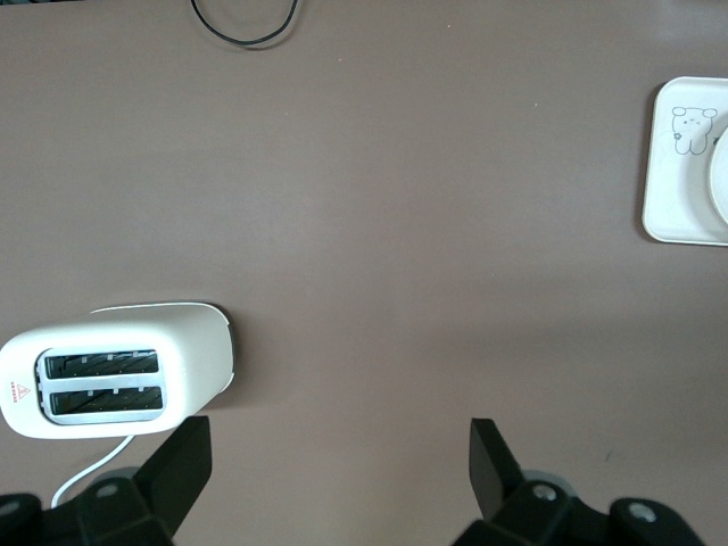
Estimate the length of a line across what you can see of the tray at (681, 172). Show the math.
Physical size ≈ 22.6 cm
Edge pixels: (684, 76), (684, 243)
Apparent size = 243 - 76 = 167 px
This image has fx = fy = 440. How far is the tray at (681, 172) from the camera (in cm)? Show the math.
Depth = focal length * physical size / apparent size = 440 * 22.6 / 167 = 59.5 cm
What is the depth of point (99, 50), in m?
0.611
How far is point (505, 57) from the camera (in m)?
0.600
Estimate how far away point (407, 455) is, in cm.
64.1
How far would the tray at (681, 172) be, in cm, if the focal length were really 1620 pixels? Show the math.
Depth = focal length * physical size / apparent size = 1620 * 22.6 / 167 = 219.2 cm
